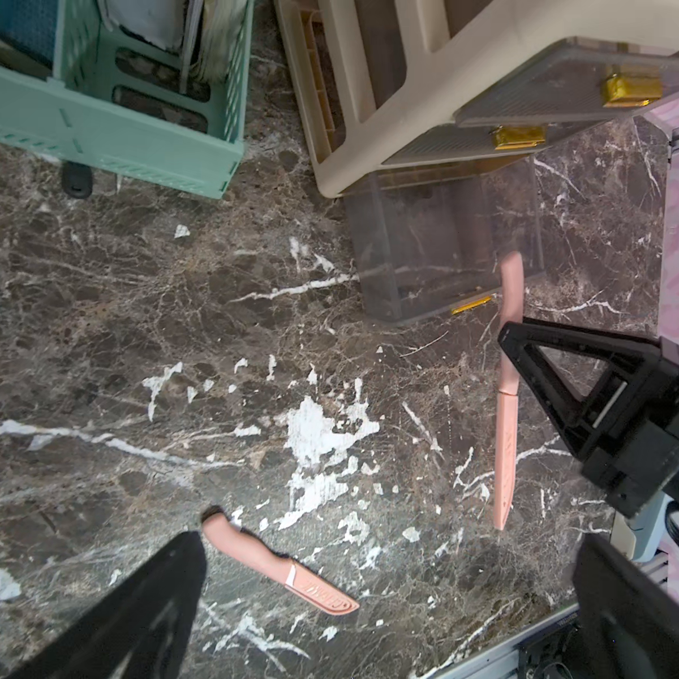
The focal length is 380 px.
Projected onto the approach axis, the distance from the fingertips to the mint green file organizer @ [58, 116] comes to 0.155 metres.
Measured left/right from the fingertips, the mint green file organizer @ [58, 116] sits 0.165 metres left.
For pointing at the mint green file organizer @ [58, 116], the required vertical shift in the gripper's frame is up.
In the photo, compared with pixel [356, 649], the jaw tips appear higher.
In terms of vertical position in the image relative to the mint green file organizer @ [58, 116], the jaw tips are further down.
